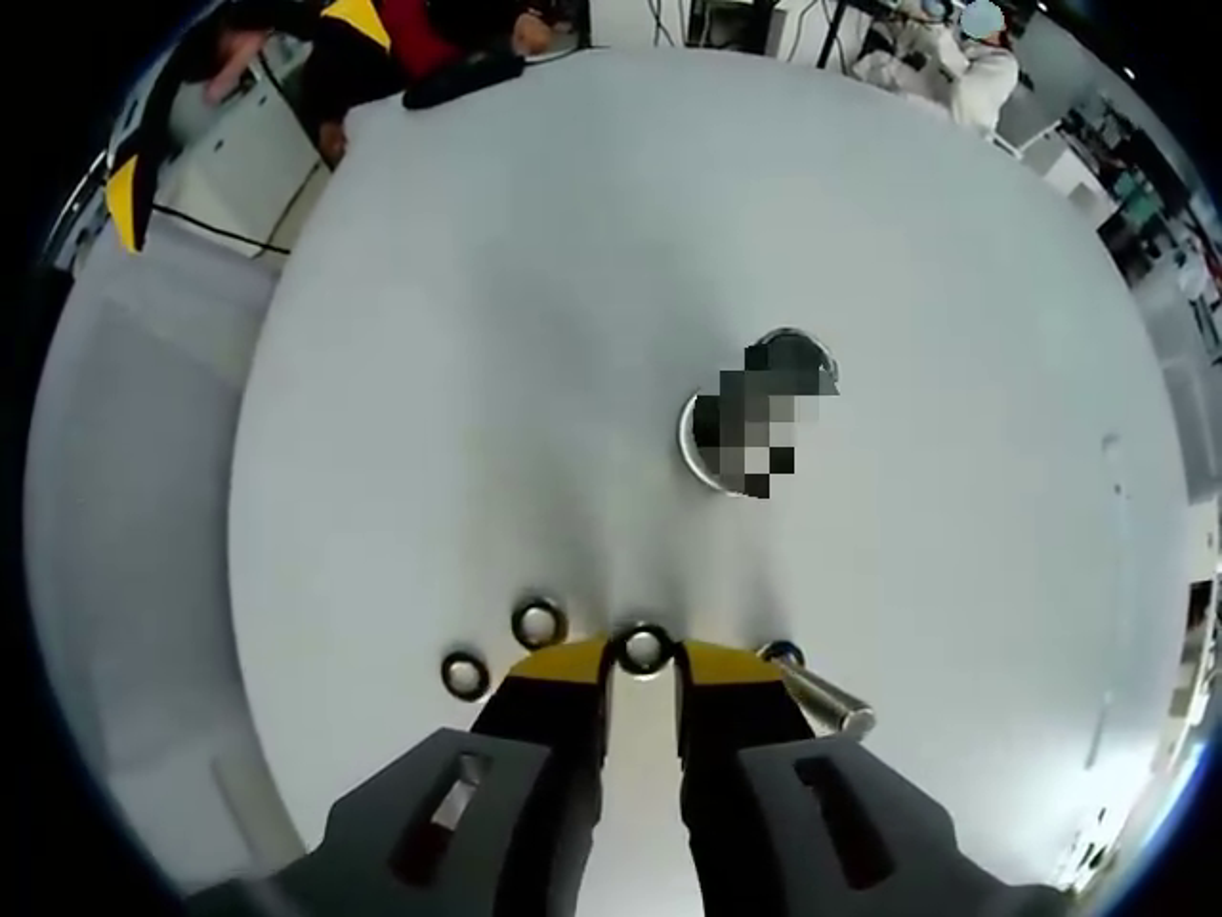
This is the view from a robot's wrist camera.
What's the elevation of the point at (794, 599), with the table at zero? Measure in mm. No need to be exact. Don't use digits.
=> zero millimetres
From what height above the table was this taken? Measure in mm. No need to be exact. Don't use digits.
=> one hundred thirty-one millimetres
